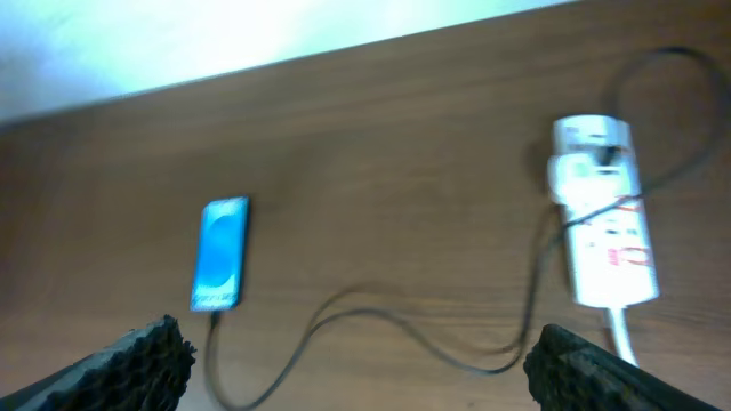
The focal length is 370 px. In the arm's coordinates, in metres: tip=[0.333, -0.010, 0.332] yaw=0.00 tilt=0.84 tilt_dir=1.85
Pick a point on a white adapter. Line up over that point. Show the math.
White adapter: at (592, 164)
Where the gripper would land: (457, 346)
Gap right in the image ≈ 0.149 m
Gap up in the image ≈ 0.168 m
Image right, in the arm's axes = (cos(yaw), sin(yaw)) = (cos(0.00), sin(0.00)) = (1.000, 0.000)
Image up, in the arm's axes = (-sin(yaw), cos(yaw)) = (0.000, 1.000)
Move = gap right · image right + gap up · image up = 0.149 · (1.000, 0.000) + 0.168 · (0.000, 1.000) = (0.149, 0.168) m
Target = tip + move = (0.333, -0.010) + (0.149, 0.168) = (0.482, 0.158) m
Distance to move = √(0.149² + 0.168²) = 0.225 m
Already lined up (within 0.02 m)? 0.225 ≥ 0.02, so no
